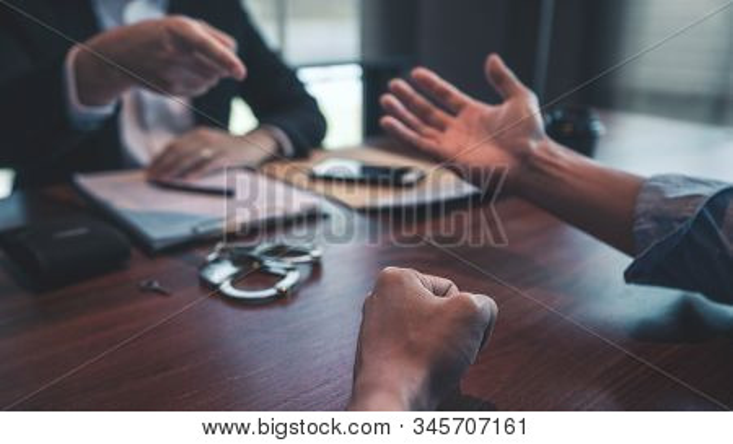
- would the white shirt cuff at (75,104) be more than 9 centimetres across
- No.
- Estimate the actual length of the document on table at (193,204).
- Around 27.7 centimetres long.
